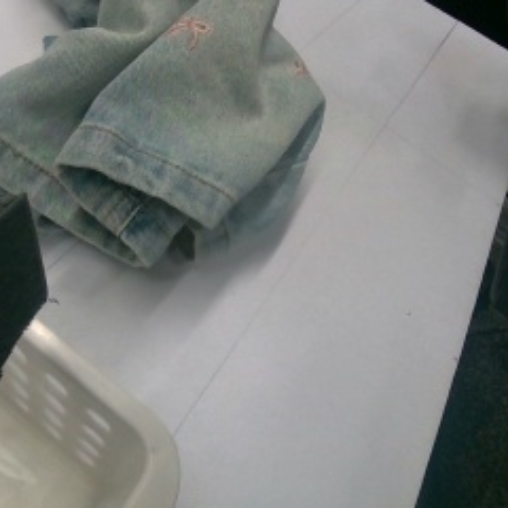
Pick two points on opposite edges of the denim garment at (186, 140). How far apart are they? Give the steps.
True size: about 12.3 cm
Edge pixels: (72, 30), (270, 222)
Size in the image = sqrt((270 - 72)^2 + (222 - 30)^2) = 276 px
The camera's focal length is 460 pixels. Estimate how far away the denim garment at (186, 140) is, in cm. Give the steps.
Distance = focal length * true size / size in the image = 460 * 12.3 / 276 = 20.5 cm
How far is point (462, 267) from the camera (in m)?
0.30
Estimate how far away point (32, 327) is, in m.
0.12
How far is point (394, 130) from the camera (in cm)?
35.9
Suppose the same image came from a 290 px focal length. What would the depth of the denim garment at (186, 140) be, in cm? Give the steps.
Distance = focal length * true size / size in the image = 290 * 12.3 / 276 = 12.9 cm
